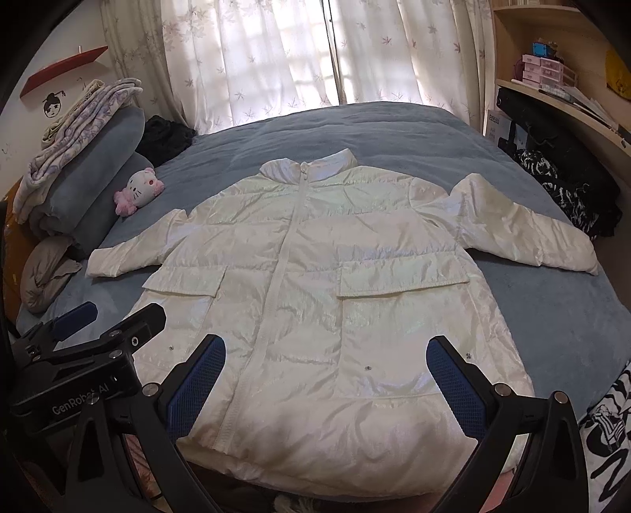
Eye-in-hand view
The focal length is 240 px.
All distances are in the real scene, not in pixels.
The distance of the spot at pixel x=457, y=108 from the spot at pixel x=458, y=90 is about 13.8 centimeters.
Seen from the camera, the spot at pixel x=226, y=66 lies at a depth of 119.1 centimeters.
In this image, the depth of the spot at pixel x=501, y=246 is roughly 37.2 centimeters.
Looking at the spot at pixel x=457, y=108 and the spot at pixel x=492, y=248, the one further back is the spot at pixel x=457, y=108.
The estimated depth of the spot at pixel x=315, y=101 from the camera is 139.2 centimeters.
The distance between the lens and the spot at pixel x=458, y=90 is 112.4 centimeters.
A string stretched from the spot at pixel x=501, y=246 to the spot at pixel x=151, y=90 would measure 231.9 centimeters.
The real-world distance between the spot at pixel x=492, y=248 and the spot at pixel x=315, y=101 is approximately 153.5 centimeters.
